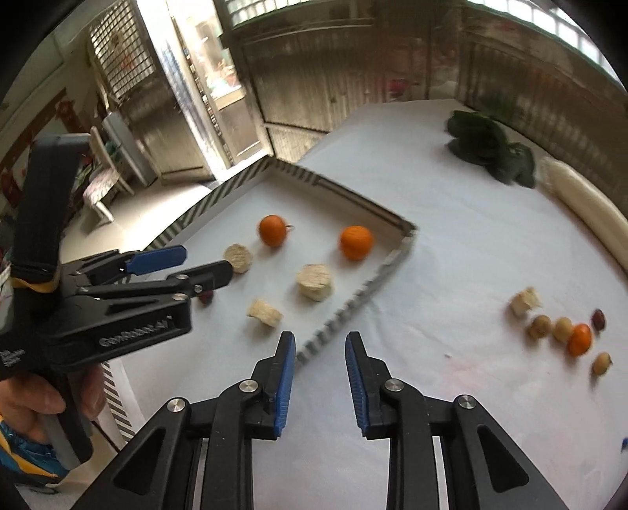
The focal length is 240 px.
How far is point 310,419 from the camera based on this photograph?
0.162 metres

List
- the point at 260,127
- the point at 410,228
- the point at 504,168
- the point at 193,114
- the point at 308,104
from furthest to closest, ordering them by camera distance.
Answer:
the point at 193,114
the point at 260,127
the point at 308,104
the point at 504,168
the point at 410,228

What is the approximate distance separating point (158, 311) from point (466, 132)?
1.410 ft

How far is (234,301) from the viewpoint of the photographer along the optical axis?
0.225 metres

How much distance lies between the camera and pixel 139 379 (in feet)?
0.638

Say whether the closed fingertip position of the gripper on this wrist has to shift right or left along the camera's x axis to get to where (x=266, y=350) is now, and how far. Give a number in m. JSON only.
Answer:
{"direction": "left", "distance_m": 0.043}

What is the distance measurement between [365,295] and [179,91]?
1815 mm

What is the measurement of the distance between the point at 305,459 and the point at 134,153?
8.977ft

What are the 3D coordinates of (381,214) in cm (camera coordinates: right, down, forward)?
(6.2, -6.1, 21.8)

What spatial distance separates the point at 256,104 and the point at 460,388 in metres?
1.166

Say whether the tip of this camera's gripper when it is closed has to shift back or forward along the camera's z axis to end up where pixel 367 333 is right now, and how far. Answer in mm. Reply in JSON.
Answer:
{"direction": "forward", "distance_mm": 62}

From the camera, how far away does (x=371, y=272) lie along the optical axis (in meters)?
0.217

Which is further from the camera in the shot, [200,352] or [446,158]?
[446,158]

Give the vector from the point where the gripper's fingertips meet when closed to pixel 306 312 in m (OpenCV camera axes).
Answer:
(-0.009, -0.007, 0.079)

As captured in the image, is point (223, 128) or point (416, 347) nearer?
point (416, 347)

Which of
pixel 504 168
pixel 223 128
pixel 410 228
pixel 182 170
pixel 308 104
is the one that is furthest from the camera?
pixel 182 170

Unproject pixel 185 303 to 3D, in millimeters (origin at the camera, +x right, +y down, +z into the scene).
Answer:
(-60, 12, 100)

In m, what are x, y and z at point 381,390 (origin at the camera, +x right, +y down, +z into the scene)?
(0.023, 0.039, 0.075)

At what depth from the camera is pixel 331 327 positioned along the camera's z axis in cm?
17.3

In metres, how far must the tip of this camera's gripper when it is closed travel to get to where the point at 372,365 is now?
0.044

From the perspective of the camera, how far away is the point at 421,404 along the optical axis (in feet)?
0.213

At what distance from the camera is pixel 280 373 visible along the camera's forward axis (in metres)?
0.085

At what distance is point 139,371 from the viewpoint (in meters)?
0.199

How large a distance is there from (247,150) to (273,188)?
1.873 metres

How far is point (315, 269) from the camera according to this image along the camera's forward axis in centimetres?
21.0

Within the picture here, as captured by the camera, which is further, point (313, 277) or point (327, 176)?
point (327, 176)

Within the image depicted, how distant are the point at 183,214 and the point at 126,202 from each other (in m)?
2.790
